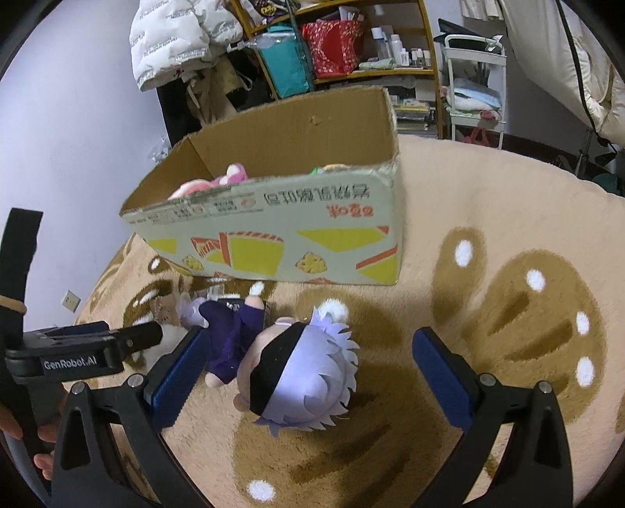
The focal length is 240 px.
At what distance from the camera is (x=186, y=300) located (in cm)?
23.4

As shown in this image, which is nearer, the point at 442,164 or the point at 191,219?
the point at 191,219

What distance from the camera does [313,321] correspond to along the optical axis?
15.4cm

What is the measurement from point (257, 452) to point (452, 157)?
15.24 inches

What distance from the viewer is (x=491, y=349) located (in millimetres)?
128

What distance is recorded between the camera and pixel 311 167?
266mm

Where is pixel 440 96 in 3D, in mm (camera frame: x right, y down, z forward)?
(466, -588, 629)

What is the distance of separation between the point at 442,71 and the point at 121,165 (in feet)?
4.739

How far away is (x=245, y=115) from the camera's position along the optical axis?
22.4cm

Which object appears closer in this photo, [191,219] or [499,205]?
[191,219]

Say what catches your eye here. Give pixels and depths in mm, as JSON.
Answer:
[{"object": "patterned rug", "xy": [508, 313], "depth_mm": 136}, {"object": "doll", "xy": [289, 367], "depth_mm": 124}, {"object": "box", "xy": [274, 242], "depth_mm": 166}]

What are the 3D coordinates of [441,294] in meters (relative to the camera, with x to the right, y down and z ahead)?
(0.101, 0.027, 0.167)

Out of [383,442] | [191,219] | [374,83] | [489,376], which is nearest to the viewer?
[489,376]

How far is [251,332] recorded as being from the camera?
14.6 cm

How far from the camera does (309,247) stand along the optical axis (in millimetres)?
162

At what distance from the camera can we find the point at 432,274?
7.04 inches

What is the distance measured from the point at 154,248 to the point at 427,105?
1.004 metres

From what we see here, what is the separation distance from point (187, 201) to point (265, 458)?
0.193 metres
